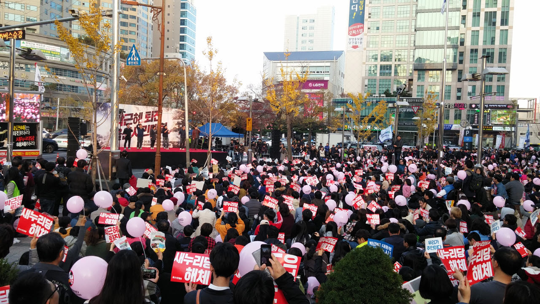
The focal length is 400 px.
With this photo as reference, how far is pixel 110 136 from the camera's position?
45.9ft

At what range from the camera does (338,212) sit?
6988 millimetres

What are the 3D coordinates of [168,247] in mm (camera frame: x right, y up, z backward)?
(-1439, -1355, -5633)

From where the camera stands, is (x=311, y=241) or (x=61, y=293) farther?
(x=311, y=241)

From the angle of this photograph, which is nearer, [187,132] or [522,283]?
[522,283]

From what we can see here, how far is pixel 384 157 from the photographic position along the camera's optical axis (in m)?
21.9

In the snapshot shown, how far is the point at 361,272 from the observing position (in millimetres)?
3236

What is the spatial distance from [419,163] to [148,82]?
3044cm

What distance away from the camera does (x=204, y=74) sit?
45312 millimetres

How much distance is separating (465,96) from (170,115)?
62114 millimetres

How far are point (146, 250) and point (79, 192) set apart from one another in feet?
15.1

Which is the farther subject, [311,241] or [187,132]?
[187,132]

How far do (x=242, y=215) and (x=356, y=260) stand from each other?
17.3ft

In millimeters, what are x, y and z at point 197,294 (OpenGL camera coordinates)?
(-626, -1228, -3414)

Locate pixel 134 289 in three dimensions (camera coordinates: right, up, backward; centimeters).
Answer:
(-105, -106, -307)

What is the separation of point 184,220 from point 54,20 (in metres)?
7.81

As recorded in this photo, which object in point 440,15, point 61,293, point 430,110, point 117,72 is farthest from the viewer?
point 440,15

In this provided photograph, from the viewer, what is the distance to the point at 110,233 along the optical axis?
5562 millimetres

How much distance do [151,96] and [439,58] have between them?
55.0 m

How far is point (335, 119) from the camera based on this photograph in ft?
185

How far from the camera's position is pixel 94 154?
12.0 meters

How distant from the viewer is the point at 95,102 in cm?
1169

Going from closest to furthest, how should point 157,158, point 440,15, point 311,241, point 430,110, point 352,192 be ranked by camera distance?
point 311,241
point 352,192
point 157,158
point 430,110
point 440,15
